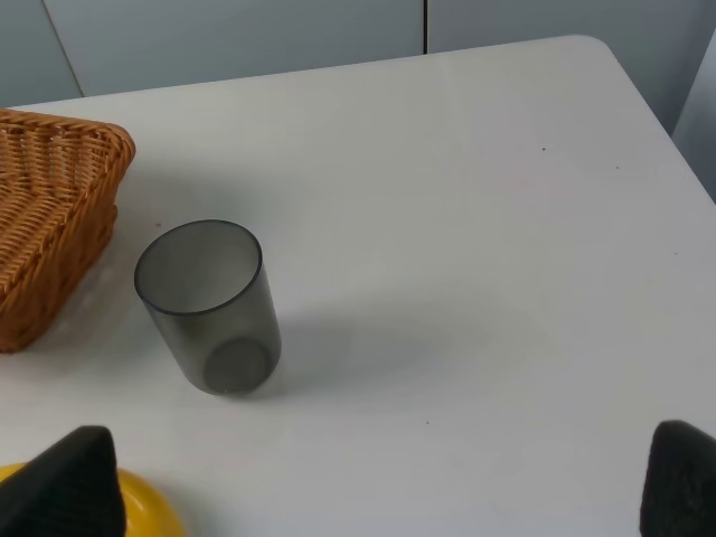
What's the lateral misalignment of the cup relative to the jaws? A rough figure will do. Left: 88 mm
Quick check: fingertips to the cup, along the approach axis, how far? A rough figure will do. 267 mm
